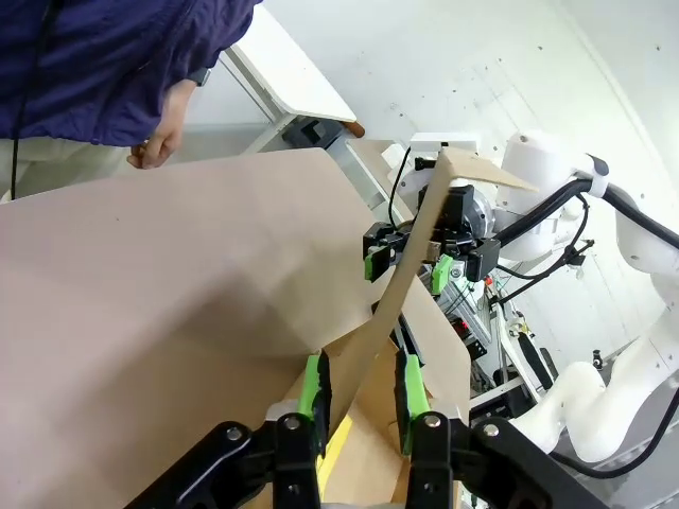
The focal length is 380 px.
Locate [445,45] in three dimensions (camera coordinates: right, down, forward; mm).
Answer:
(831, -1715, 2651)

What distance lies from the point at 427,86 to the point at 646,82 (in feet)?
6.021

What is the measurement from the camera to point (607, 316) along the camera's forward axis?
117.79 inches

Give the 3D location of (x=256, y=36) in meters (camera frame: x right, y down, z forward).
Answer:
(-0.238, -0.632, 0.940)

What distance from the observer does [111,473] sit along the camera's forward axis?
0.183m

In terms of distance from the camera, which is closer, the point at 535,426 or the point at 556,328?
the point at 535,426

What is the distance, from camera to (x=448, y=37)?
103.15 inches

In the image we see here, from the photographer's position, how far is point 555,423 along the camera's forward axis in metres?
0.659

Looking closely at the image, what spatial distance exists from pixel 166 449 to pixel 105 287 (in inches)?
5.02

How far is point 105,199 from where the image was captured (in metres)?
0.293

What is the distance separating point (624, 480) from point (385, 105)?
4.075m

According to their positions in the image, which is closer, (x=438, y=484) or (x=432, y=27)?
(x=438, y=484)

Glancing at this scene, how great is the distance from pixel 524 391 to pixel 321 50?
2548 millimetres

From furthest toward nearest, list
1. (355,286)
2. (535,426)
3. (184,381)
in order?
(535,426), (355,286), (184,381)

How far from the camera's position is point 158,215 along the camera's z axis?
0.340 metres

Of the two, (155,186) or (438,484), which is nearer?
(438,484)

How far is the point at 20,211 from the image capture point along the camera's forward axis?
8.46 inches

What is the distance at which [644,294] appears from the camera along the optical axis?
279.7cm

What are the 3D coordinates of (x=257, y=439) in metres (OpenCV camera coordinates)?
(-0.027, 0.057, 0.111)

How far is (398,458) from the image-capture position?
42.3 cm

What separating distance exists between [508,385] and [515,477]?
6.622 feet

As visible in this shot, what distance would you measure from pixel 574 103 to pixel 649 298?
6.426ft

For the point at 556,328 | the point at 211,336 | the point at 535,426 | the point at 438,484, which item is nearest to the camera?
the point at 438,484
